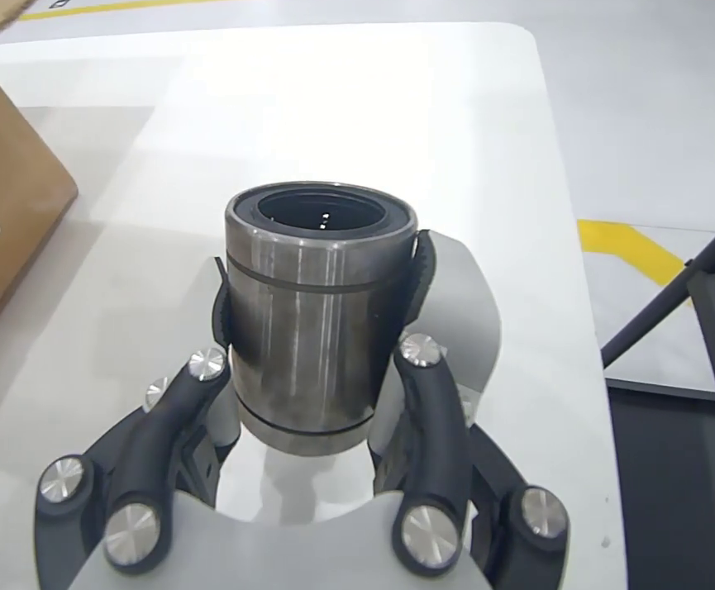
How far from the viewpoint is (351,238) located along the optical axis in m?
0.090

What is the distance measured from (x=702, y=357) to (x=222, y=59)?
3.491 feet

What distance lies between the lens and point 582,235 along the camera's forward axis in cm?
106.5

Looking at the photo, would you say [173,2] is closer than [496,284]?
No

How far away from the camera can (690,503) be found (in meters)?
0.690

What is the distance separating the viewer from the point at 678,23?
158.1cm

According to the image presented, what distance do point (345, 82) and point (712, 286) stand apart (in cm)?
43.4

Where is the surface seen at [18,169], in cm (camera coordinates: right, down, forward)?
(-20.6, -7.5, 20.5)

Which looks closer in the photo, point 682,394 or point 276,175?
point 276,175

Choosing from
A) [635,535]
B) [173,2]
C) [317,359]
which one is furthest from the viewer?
[173,2]

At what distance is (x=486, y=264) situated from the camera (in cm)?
22.3

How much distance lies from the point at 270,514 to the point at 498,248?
175 mm

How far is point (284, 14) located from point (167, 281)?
210.4cm

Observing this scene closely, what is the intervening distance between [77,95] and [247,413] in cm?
38.9

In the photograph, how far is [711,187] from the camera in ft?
3.732

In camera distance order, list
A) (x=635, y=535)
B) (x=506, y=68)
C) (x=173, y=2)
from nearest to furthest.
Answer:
(x=506, y=68) < (x=635, y=535) < (x=173, y=2)

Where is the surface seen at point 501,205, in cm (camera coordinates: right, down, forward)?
(8.5, -5.3, 24.2)

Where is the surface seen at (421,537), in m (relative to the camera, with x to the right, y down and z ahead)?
(0.009, 0.036, 0.061)

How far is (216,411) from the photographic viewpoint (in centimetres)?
8.5

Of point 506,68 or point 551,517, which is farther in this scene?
point 506,68

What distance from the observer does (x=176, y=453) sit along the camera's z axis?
72 millimetres

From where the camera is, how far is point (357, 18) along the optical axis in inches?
67.82

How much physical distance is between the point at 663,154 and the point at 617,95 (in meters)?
0.298
